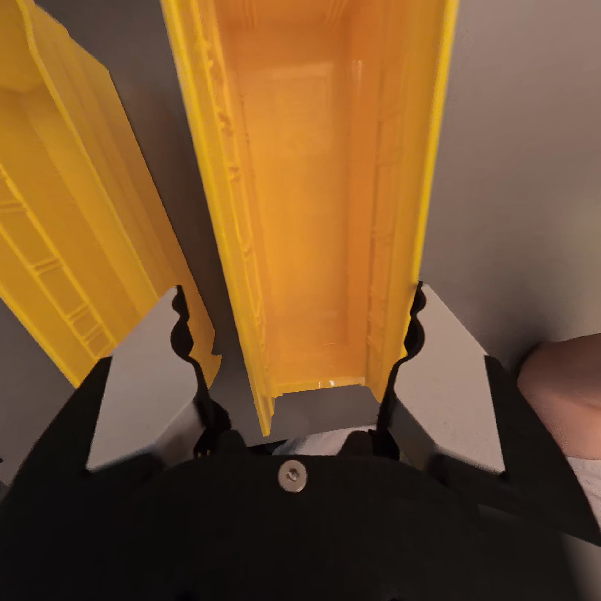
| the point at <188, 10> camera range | 101 millimeters. |
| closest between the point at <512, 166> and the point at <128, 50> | The point at <128, 50>. |
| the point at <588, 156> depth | 265 millimeters. |
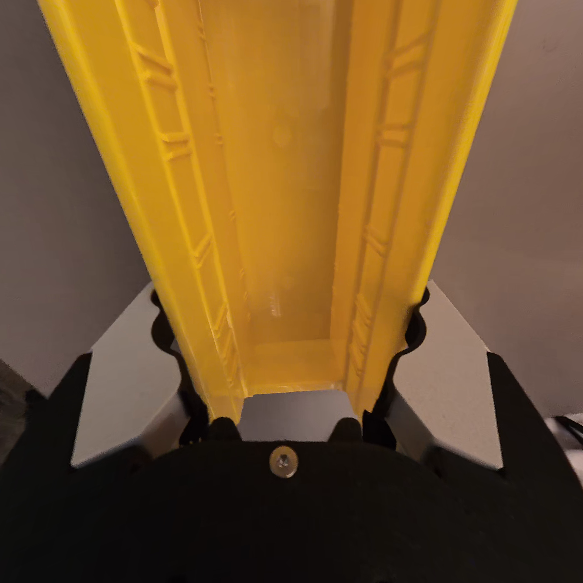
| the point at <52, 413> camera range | 63 millimeters. |
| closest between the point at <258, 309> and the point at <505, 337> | The point at <258, 309>. |
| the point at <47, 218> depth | 173 millimeters. |
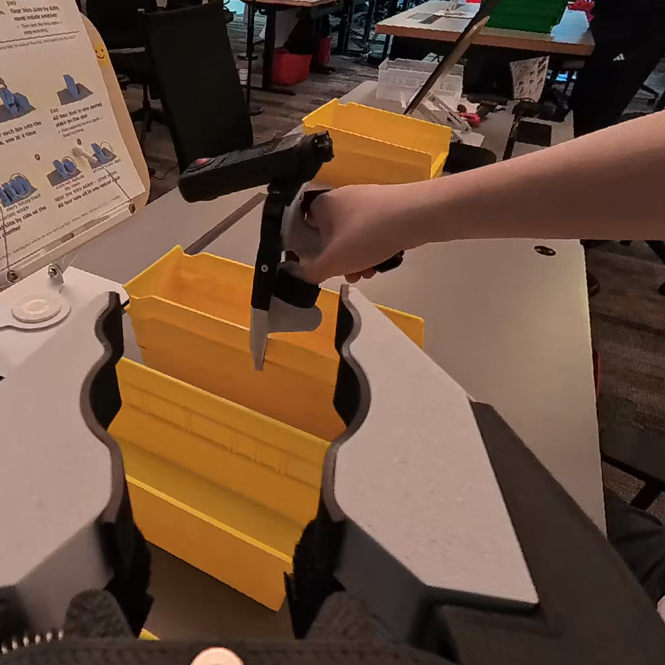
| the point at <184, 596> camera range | 368 millimeters. |
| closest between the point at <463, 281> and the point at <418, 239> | The point at <418, 239>. |
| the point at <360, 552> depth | 70 millimeters. |
